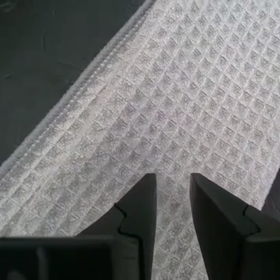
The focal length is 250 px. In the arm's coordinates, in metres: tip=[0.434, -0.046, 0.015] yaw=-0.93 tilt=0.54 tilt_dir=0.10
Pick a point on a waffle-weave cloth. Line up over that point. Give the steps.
Waffle-weave cloth: pixel (196, 101)
Where the gripper would land: (170, 185)
Error right in the image: about 0.012 m
Error up in the image: about 0.040 m
Image right, in the arm's axes = (cos(yaw), sin(yaw)) = (cos(-0.93), sin(-0.93)) = (0.598, -0.802)
Image up, in the arm's axes = (-sin(yaw), cos(yaw)) = (0.802, 0.598)
Move = error right * image right + error up * image up = 0.012 * (0.598, -0.802) + 0.040 * (0.802, 0.598) = (0.039, 0.014) m
Goal = tip + move = (0.434, -0.046) + (0.039, 0.014) = (0.473, -0.032) m
Length of the move = sqrt(0.039^2 + 0.014^2) = 0.041 m
Lined up before the move (within 0.02 m)? 0.041 >= 0.02, so no
